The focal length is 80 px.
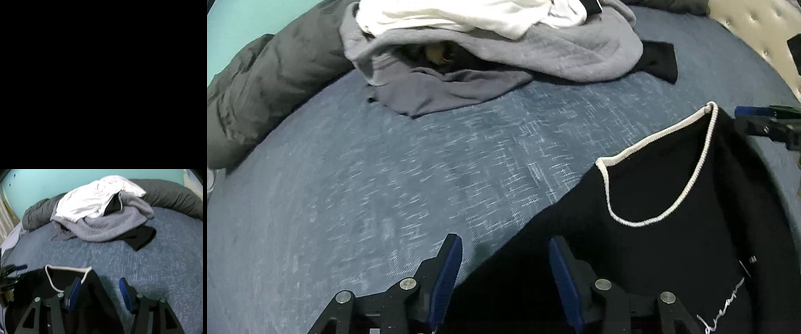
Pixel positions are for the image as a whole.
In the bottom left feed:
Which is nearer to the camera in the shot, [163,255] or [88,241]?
[163,255]

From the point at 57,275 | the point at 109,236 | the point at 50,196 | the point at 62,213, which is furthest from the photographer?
the point at 50,196

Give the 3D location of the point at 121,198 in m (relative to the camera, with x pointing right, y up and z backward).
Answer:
(0.079, 0.214, -0.275)

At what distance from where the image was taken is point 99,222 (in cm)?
27.8

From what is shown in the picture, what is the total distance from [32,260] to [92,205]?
15.31 inches

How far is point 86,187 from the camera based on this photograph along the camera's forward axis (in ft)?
1.263

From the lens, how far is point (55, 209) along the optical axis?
0.434 meters

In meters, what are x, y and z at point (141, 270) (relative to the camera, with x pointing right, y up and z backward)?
(0.098, -0.045, -0.182)

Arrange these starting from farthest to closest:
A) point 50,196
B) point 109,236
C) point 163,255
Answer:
point 50,196 > point 109,236 > point 163,255

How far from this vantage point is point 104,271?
20.5 cm

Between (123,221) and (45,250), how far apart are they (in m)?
0.356

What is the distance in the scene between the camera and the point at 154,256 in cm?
19.7

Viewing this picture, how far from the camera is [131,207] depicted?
284 millimetres

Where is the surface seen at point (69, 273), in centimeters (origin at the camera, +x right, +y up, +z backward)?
(-8.8, -6.0, -21.1)

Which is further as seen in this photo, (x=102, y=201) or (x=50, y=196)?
(x=50, y=196)

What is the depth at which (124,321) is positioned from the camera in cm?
11.6

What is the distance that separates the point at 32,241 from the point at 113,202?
606mm

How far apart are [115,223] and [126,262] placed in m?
0.138

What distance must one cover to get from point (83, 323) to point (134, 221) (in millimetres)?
324

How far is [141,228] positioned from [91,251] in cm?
18.2

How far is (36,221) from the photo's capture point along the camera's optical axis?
0.534m

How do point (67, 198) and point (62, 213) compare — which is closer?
point (62, 213)

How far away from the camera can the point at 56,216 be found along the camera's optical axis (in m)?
0.358
